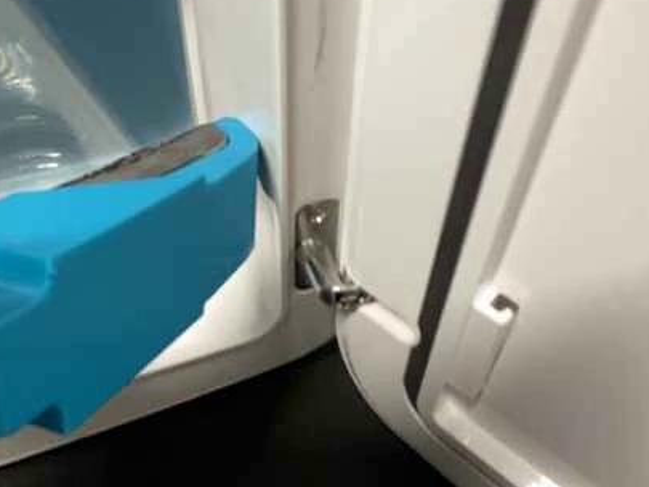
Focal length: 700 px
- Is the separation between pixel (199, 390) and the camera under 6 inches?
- No
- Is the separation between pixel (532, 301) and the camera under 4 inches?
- No
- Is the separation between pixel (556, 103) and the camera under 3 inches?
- No
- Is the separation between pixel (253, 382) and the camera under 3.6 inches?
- No
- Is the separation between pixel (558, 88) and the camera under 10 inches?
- Yes
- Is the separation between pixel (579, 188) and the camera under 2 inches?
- No
